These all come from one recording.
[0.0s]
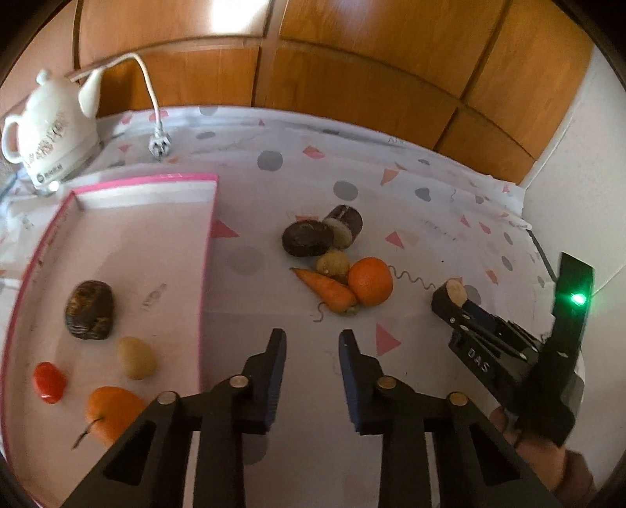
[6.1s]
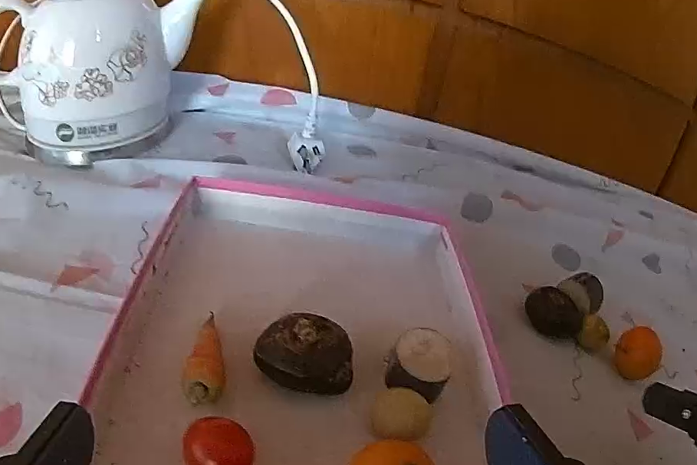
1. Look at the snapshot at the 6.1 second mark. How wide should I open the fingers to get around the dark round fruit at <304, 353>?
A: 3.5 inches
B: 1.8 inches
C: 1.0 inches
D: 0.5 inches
B: 1.8 inches
